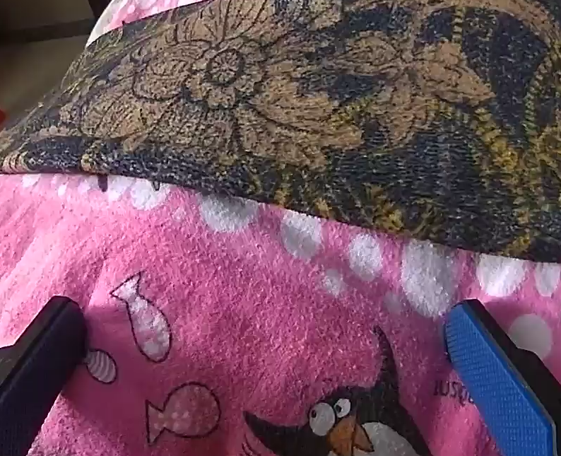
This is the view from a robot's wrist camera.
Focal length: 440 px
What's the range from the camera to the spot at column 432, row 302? ~106 millimetres
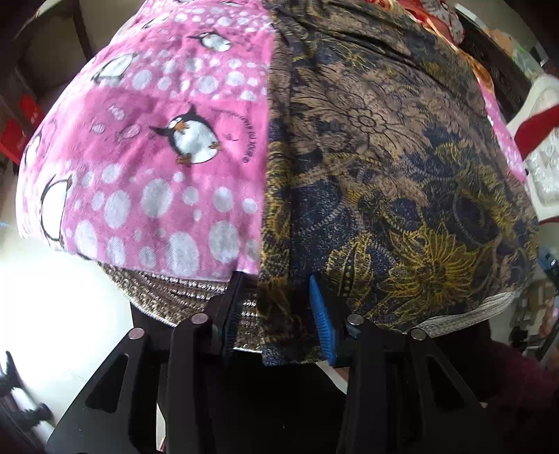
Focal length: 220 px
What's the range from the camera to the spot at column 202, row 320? ~78 millimetres
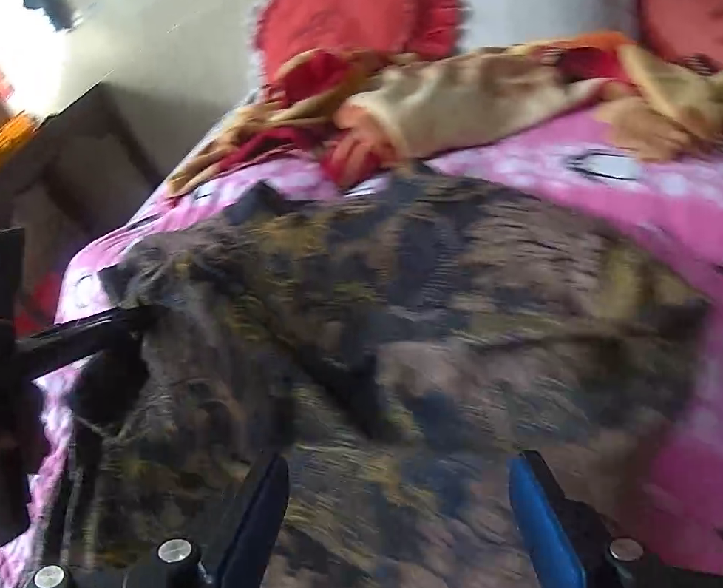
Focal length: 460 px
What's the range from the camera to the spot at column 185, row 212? ~454 millimetres
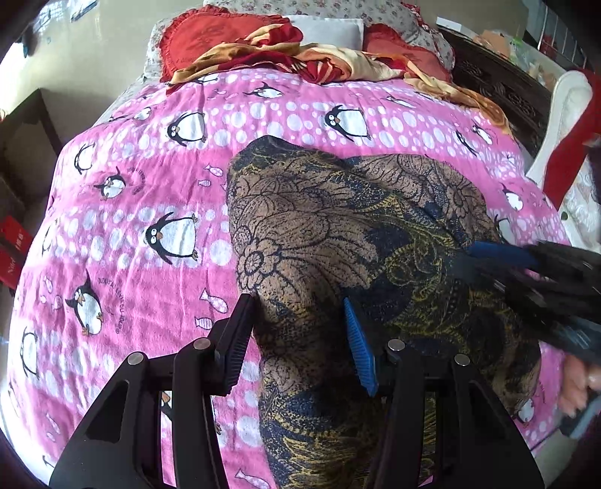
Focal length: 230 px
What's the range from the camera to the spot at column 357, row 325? ~91 millimetres
